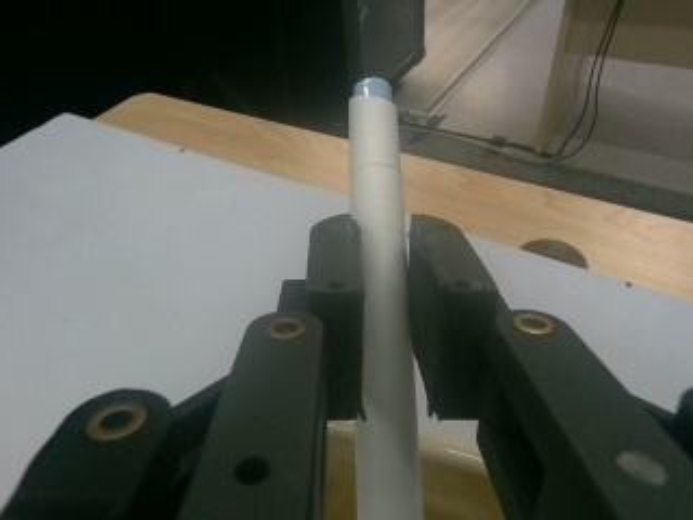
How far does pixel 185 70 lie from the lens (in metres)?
1.23

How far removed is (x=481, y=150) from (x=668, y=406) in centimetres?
136.5

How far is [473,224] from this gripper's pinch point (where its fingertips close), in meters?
0.28

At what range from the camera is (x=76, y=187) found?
43.7 centimetres

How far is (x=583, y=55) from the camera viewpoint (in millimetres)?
1237

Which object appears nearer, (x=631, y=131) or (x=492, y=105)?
(x=631, y=131)

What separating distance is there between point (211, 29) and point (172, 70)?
0.17 meters

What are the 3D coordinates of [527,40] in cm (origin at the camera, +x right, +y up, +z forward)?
(79.1, 96.2, 204.4)

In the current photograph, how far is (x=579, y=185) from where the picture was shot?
4.400 ft

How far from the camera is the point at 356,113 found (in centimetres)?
13.3

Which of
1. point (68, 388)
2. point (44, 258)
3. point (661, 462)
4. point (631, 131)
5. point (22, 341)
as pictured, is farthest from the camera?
point (631, 131)

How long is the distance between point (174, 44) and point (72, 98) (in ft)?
1.06

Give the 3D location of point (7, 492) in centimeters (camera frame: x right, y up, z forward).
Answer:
(-17.7, -12.2, 24.5)

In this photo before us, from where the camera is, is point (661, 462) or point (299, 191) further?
point (299, 191)

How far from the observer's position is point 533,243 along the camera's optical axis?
354 mm

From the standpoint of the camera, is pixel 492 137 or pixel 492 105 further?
pixel 492 105

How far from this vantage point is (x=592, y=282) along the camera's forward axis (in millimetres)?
297

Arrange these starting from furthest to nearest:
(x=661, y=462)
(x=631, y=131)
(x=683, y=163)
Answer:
(x=631, y=131)
(x=683, y=163)
(x=661, y=462)

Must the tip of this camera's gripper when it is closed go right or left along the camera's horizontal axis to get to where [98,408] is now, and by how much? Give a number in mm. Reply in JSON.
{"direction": "left", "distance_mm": 41}

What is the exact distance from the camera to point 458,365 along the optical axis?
8.0 cm

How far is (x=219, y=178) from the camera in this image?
16.59 inches

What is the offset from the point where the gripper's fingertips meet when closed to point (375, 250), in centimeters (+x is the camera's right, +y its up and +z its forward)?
(-0.3, 0.9, -1.0)

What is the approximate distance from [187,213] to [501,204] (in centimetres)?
26.0

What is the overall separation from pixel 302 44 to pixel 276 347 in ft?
4.72

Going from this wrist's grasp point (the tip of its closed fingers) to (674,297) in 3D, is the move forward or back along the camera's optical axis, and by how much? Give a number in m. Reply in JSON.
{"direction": "forward", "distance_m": 0.171}

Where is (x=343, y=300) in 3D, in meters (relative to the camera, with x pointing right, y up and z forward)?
(-0.001, -0.007, 0.077)

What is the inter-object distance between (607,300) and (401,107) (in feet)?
5.14
